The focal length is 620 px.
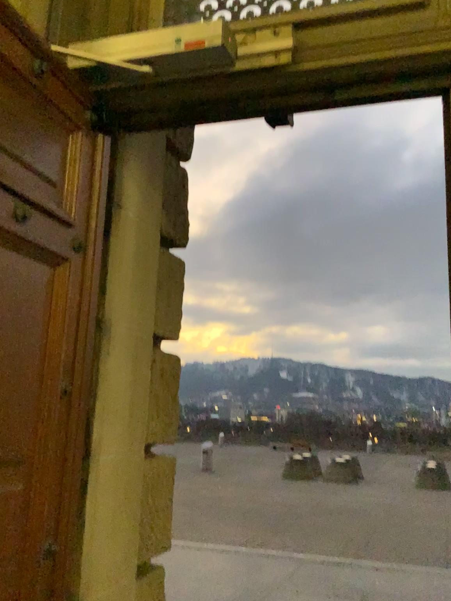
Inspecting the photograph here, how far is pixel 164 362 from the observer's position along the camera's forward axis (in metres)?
3.13

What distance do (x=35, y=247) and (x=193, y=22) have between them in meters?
1.25

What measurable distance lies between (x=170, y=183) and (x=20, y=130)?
1316 mm

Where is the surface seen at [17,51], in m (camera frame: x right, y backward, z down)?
(-0.64, -1.92, -0.77)

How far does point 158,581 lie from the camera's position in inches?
120

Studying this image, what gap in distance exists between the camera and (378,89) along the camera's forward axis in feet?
7.33

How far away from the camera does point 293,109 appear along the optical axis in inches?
96.0

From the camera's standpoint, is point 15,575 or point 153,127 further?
point 153,127

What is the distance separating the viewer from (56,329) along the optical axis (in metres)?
2.18

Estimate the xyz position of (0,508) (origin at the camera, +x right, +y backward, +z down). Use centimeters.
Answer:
(-66, -187, 61)

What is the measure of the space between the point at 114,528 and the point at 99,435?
42cm

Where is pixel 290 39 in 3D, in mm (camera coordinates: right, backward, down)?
(245, -2304, -985)

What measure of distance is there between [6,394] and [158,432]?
123 centimetres

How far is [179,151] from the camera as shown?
324 cm

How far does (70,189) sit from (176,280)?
1108 millimetres

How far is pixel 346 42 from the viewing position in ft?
7.40

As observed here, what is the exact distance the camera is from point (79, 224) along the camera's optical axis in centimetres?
233

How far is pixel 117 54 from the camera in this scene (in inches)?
89.8

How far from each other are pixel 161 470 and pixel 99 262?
114cm
